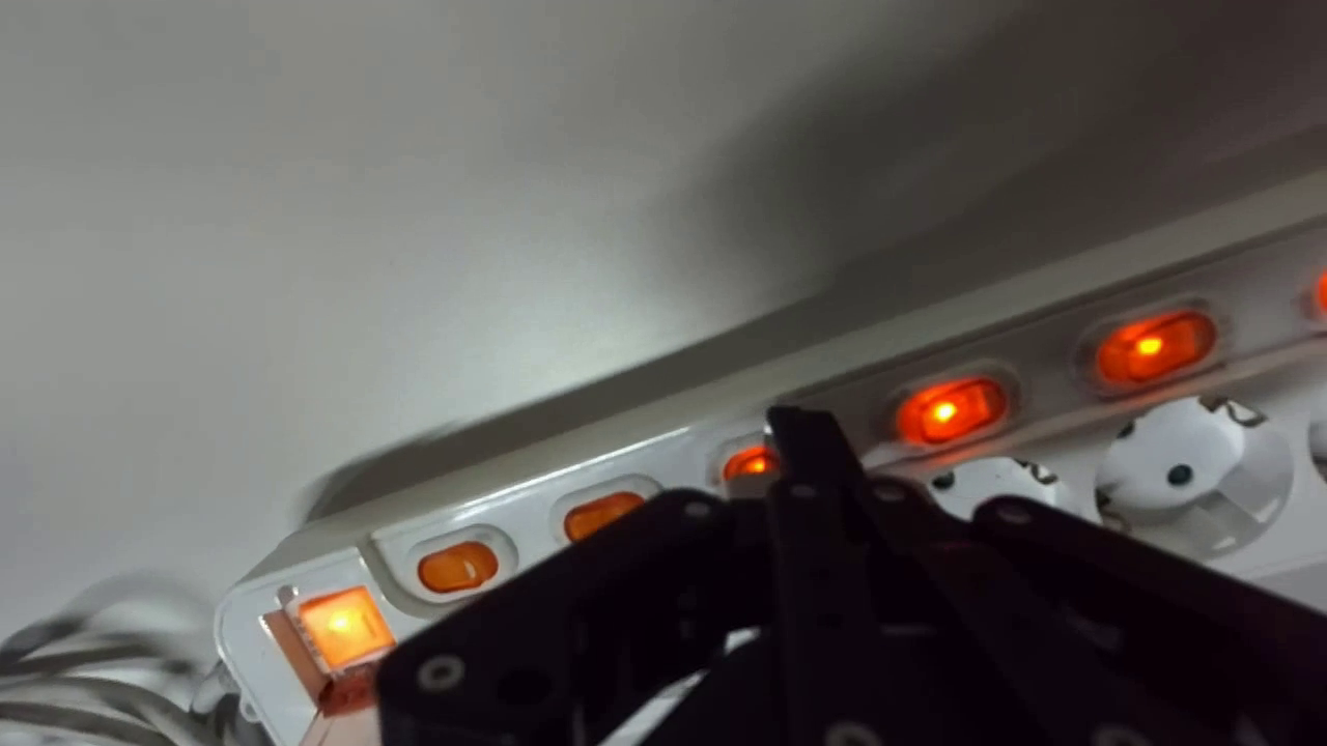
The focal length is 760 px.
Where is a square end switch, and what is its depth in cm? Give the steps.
Position in the image: (347, 627)
Opposite edges: (326, 595), (361, 664)
Size in the image = √((361 − 326)² + (664 − 595)²) = 77 px
Actual size ≈ 2.2 cm
Distance = focal length × actual size ÷ size in the image = 760 × 2.2 ÷ 77 = 21.7 cm
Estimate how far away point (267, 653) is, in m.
0.204
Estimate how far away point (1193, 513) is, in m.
0.180
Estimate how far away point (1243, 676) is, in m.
0.095
